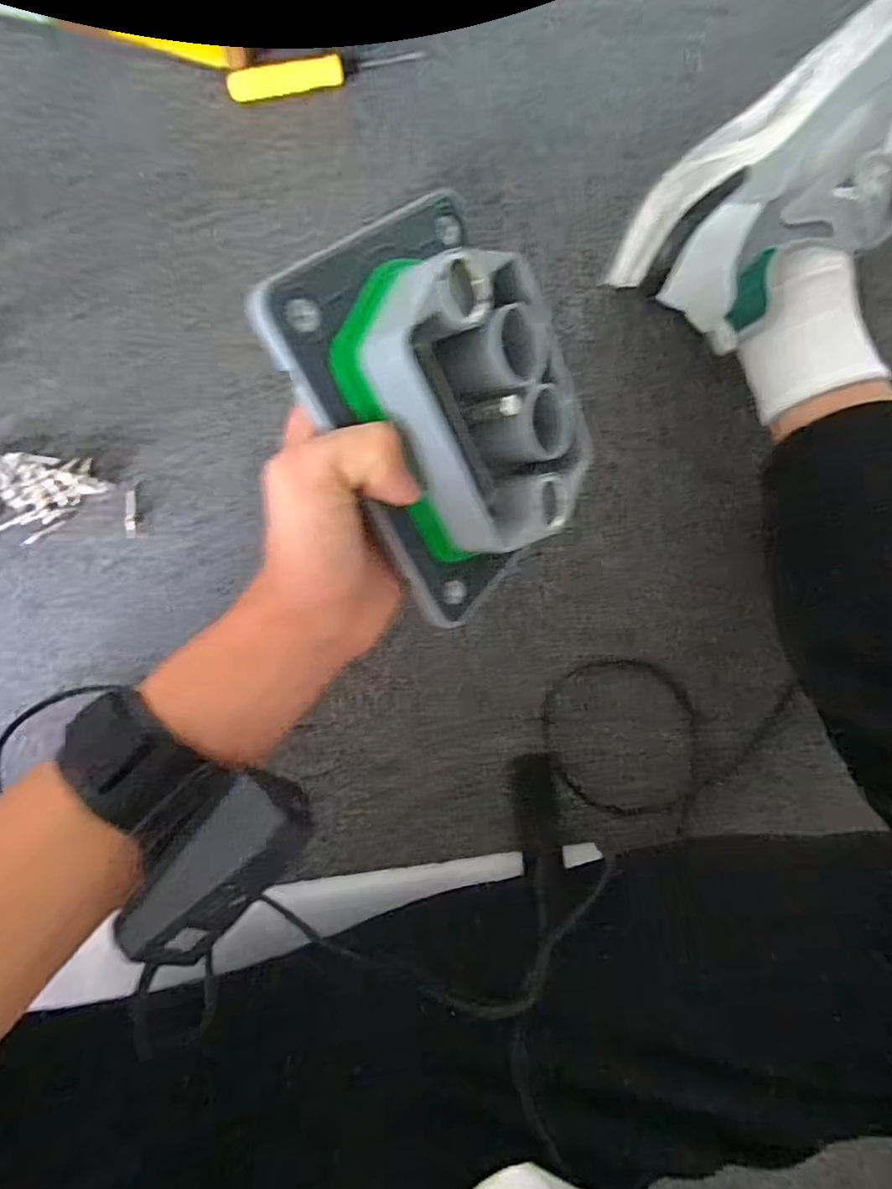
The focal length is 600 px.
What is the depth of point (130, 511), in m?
0.403
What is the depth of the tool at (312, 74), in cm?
39.9
